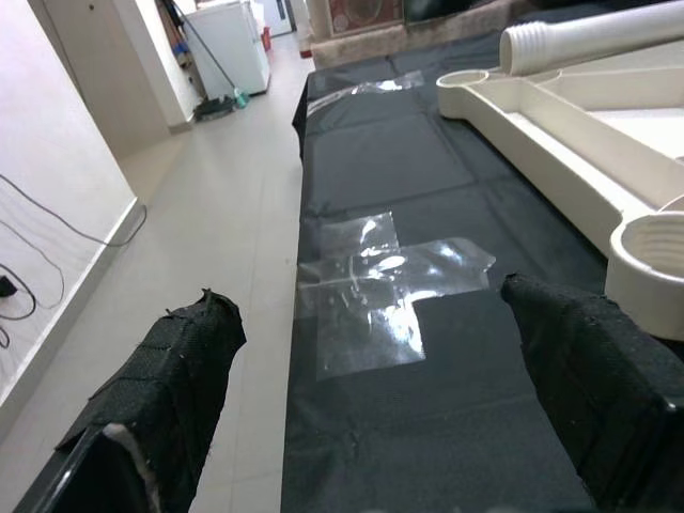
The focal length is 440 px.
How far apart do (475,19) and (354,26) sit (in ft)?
0.917

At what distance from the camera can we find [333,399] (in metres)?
0.195

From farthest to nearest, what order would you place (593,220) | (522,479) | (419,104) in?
(419,104)
(593,220)
(522,479)

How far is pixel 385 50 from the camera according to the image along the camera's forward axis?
1.023 metres

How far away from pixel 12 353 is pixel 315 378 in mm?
1349

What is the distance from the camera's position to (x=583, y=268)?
0.232 meters

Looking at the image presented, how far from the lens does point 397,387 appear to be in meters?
0.194

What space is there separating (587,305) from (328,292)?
0.191 m

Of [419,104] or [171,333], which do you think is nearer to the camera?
[171,333]

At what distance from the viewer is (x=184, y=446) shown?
0.240 feet

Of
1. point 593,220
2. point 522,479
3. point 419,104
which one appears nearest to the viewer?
point 522,479

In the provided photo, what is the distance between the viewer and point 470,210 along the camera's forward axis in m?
0.299

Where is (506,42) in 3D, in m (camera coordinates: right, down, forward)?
(0.151, -0.206, 0.412)

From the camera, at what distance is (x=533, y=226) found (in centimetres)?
27.2

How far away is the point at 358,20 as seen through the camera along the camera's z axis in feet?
3.342

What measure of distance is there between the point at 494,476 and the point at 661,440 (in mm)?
110

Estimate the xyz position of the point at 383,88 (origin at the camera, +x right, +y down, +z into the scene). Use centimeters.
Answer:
(4.8, -22.8, 58.0)

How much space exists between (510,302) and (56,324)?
1.590 m

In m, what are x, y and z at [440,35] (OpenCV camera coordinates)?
(0.219, -0.523, 1.015)

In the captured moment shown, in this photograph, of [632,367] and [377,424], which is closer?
[632,367]

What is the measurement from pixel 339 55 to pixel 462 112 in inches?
27.11

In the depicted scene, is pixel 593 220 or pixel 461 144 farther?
pixel 461 144

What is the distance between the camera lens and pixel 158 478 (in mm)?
66
